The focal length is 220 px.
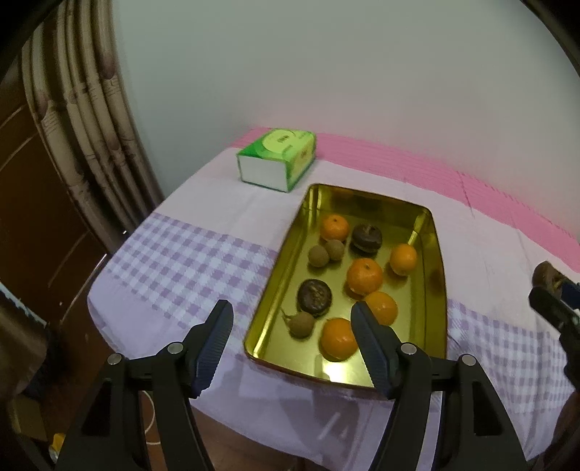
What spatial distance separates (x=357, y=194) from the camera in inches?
12.95

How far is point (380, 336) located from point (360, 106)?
56.8cm

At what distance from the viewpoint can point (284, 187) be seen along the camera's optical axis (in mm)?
407

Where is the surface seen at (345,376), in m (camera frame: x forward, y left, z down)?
(0.208, -0.060, 0.144)

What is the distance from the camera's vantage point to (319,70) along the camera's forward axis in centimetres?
43.1

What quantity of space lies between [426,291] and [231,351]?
26.3cm

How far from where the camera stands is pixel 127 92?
64.4 cm

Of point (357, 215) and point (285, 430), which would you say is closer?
point (285, 430)

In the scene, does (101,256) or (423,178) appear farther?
(101,256)

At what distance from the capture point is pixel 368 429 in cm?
16.2

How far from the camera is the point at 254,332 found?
0.701ft

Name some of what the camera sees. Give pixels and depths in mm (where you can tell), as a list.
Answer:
- green tissue box (277, 159): 371 mm
- pink mat (489, 188)
- curtain (91, 120)
- gold tray (440, 275): 226 mm

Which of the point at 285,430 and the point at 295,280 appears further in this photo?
the point at 295,280

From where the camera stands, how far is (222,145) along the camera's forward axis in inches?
29.18

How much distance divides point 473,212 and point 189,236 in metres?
0.585

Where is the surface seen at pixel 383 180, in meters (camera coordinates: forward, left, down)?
(0.438, -0.202, -0.139)

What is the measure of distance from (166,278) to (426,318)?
0.368m

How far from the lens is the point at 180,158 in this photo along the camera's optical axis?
880 mm
